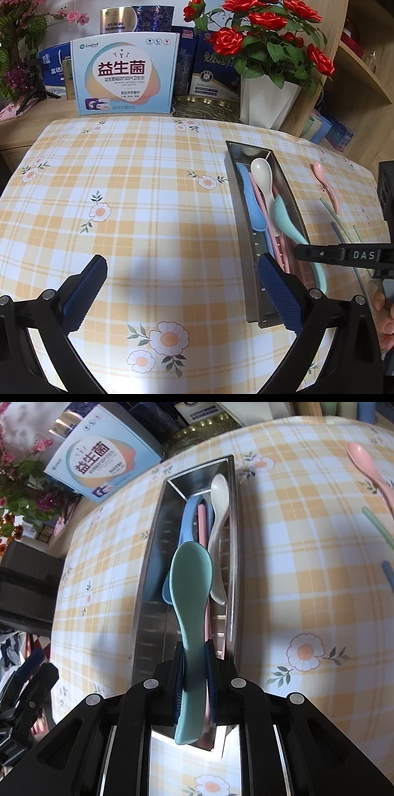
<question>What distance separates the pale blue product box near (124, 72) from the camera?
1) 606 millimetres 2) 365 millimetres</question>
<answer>2) 365 millimetres</answer>
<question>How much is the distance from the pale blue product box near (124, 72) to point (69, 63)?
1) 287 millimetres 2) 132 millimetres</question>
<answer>1) 287 millimetres</answer>
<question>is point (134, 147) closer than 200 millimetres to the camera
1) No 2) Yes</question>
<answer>1) No</answer>
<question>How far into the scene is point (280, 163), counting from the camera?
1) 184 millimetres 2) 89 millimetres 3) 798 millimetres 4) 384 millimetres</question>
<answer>4) 384 millimetres</answer>
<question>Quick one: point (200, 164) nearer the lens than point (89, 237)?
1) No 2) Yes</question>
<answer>1) No</answer>
